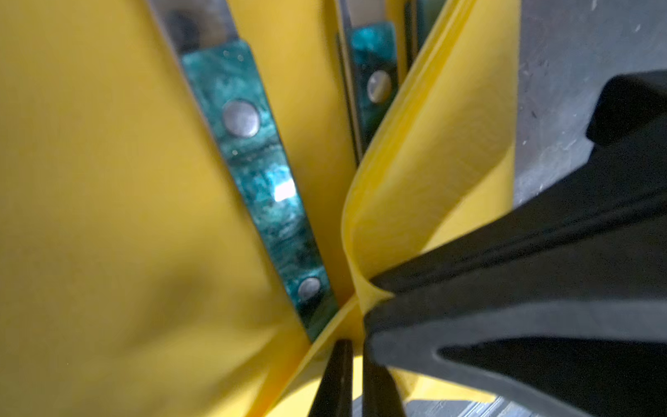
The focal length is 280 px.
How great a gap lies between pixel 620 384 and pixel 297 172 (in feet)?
0.294

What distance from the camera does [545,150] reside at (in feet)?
0.421

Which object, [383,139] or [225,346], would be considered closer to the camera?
[383,139]

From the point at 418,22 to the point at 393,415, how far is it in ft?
0.293

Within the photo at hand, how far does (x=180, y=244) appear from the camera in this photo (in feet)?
0.226

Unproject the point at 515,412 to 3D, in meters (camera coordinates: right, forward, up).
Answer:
(0.186, 0.275, -0.194)

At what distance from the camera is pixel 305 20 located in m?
0.060

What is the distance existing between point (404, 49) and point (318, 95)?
27 millimetres

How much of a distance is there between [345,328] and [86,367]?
6.4 cm

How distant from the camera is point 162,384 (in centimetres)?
8.1

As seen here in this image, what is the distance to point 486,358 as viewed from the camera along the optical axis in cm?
6.1

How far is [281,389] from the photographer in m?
0.102

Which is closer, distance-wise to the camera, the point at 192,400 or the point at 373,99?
the point at 373,99

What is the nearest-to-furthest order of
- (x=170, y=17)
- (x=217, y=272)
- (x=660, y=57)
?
1. (x=170, y=17)
2. (x=217, y=272)
3. (x=660, y=57)

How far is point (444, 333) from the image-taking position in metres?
0.054

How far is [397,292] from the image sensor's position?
0.061 metres

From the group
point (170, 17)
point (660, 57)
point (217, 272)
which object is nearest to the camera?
point (170, 17)

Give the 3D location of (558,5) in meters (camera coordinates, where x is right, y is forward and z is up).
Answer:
(0.086, 0.096, 0.073)

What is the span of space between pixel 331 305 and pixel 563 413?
6.0cm

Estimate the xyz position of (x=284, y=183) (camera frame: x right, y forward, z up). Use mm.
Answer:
(-11, 65, 5)

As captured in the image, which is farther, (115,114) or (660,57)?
(660,57)

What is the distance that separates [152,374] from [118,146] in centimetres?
5.6

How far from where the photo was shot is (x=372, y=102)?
0.212 feet
